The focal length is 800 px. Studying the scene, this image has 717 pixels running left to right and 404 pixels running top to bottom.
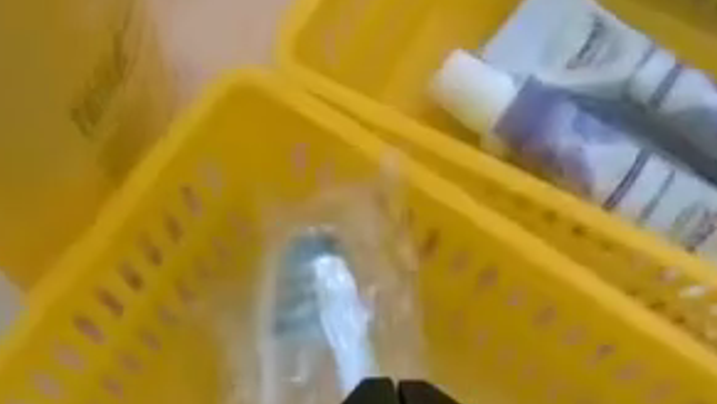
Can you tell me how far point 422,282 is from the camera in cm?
18.6

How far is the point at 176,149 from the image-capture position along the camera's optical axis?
16.2 cm

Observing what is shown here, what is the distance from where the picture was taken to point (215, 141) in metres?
0.171

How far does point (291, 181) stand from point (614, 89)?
9.2 centimetres

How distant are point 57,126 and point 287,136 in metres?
0.050

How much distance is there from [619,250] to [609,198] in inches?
1.80

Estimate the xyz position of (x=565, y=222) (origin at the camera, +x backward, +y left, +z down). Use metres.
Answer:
(-0.161, -0.041, 0.005)

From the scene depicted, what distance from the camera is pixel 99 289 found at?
16.1 cm

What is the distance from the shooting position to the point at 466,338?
19.5 centimetres

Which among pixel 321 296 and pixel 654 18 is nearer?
pixel 321 296

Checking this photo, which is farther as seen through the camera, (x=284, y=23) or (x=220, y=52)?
(x=220, y=52)

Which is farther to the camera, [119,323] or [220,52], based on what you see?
[220,52]

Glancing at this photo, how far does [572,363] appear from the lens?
0.582 ft

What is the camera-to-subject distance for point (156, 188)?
0.530ft

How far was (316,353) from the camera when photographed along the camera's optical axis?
0.548ft

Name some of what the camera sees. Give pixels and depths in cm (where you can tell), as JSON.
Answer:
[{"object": "clear-wrapped toothbrush", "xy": [316, 314]}, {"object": "small yellow slotted plastic bin", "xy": [151, 360], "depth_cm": 19.2}]

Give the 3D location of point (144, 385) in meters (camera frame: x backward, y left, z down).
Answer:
(-0.191, 0.053, 0.045)

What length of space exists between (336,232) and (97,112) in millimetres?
55
